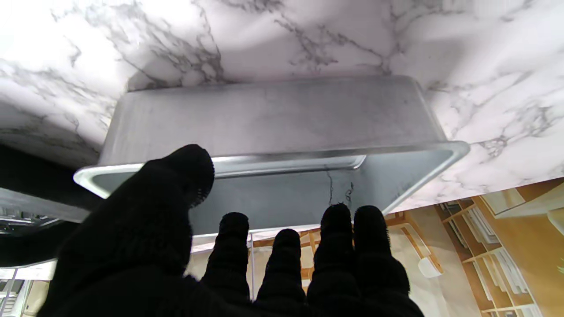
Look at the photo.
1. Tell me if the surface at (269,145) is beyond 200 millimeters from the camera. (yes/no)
no
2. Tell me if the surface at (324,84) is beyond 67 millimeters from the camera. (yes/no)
yes
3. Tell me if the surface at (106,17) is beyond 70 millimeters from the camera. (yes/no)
yes
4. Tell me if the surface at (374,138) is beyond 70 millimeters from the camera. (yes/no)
yes
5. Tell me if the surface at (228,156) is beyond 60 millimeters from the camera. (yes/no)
yes
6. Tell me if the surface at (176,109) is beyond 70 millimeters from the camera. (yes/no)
yes
